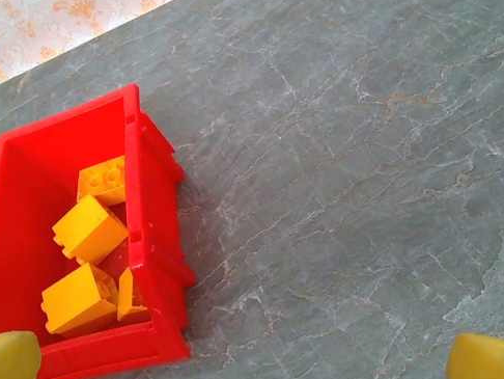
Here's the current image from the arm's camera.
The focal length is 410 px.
Prompt: Determine the axial distance between the fingertips and the red tray at (9, 260). (Unit: centimetres) Answer in JSON.
Response: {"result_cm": 15.7}

Prompt: lateral offset of the red tray at (9, 260) from the gripper fingers? (Unit: centimetres) Answer in JSON. Positive means right.
Response: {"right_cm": -15.7}

